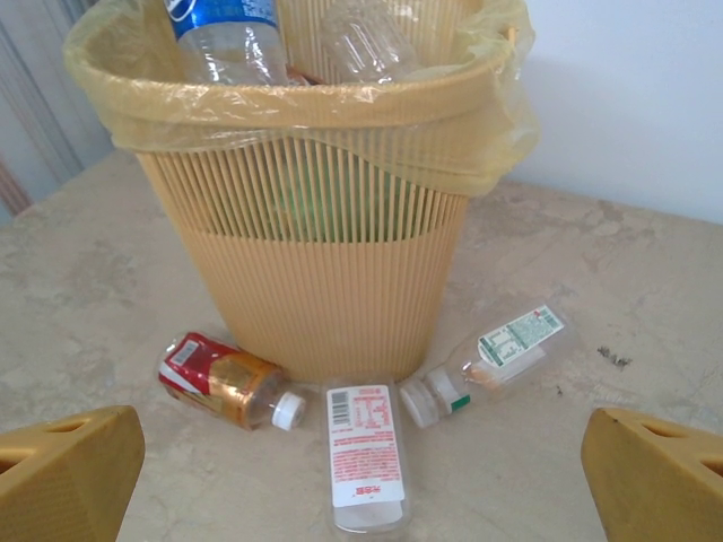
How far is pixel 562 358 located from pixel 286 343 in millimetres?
274

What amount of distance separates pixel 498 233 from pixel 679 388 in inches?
10.12

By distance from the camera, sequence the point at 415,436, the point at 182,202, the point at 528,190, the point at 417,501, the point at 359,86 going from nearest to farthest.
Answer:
the point at 359,86, the point at 182,202, the point at 417,501, the point at 415,436, the point at 528,190

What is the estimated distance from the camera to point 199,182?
255 millimetres

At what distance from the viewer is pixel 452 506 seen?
0.35 m

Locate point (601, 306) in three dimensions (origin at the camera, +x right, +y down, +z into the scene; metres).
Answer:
(0.268, 0.042, 0.488)

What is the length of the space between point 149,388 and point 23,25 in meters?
0.58

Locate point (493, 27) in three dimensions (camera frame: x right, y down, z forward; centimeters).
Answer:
(7.3, -13.2, 24.1)

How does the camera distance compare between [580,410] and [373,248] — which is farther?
[580,410]

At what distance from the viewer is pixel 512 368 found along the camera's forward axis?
0.38 meters

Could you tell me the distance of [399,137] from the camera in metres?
0.21

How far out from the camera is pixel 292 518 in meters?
0.35

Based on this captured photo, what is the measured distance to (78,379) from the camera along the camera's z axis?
1.453 ft

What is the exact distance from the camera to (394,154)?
22.4 cm

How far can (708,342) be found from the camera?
1.478ft

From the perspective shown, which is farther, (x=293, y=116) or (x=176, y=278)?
(x=176, y=278)

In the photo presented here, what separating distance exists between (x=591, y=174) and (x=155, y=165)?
1.886 feet

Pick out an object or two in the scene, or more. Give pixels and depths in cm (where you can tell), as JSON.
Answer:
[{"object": "translucent yellow liner", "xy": [475, 114], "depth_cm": 21.6}, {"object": "flat clear bottle", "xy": [364, 453]}, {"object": "red-labelled bottle", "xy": [226, 382], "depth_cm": 37.1}, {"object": "green-labelled bottle", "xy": [502, 350], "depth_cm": 38.2}]
